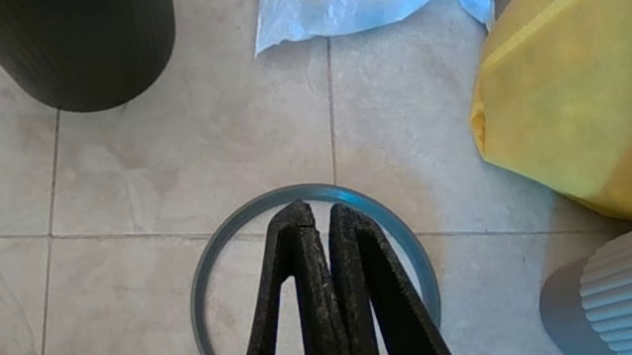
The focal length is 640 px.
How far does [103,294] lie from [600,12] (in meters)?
0.527

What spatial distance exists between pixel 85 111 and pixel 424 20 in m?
0.403

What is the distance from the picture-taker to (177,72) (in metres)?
0.728

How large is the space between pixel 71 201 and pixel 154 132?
11.7 centimetres

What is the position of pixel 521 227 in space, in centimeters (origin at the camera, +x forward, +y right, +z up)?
(70.8, 22.2, -5.6)

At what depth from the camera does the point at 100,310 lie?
0.632m

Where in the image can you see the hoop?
[197,307]

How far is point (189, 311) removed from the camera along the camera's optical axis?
640mm

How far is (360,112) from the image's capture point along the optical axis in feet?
2.406

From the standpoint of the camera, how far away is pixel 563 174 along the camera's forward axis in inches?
24.84

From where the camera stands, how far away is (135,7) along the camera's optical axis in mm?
569

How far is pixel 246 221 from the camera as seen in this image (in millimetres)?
675

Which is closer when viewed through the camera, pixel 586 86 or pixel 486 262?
pixel 586 86

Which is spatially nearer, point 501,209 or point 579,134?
point 579,134

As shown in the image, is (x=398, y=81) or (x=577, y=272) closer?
(x=577, y=272)

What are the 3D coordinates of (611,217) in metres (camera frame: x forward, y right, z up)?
(0.727, 0.326, -0.046)

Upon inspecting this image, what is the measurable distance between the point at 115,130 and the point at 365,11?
1.001 ft

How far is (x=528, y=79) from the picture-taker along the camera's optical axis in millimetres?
637

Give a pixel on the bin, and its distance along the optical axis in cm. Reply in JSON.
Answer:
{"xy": [75, 20], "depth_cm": 52.2}
